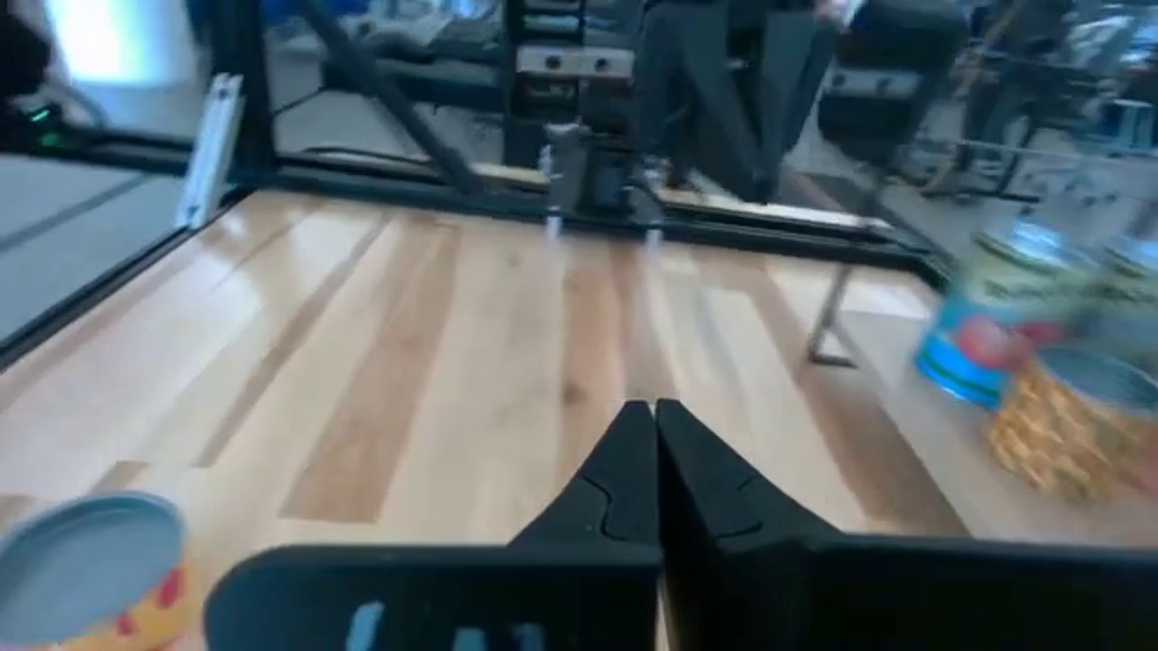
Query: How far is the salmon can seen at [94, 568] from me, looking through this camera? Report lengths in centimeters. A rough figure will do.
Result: Approximately 22 centimeters
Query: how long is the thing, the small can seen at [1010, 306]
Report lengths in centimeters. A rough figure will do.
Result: Approximately 12 centimeters
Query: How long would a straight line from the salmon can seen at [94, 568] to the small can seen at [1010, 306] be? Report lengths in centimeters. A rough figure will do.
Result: Approximately 46 centimeters
